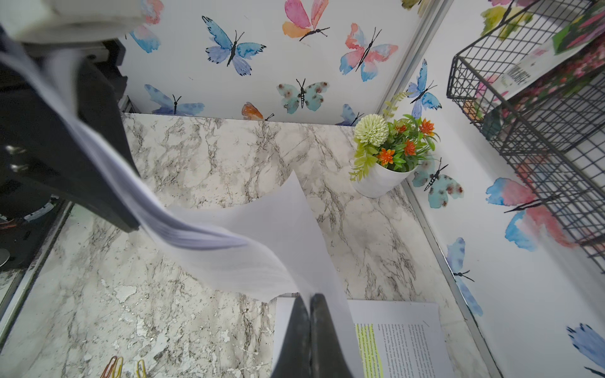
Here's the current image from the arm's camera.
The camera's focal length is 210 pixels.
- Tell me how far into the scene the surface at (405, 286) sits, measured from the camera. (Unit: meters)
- I'd say 0.408 m.
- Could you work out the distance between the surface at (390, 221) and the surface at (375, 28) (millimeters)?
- Roughly 437 mm.
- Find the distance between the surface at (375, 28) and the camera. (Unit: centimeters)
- Approximately 51.6 cm.
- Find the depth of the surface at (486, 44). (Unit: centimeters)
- Around 39.4 cm.
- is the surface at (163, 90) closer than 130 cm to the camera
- Yes.
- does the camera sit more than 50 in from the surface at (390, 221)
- No.
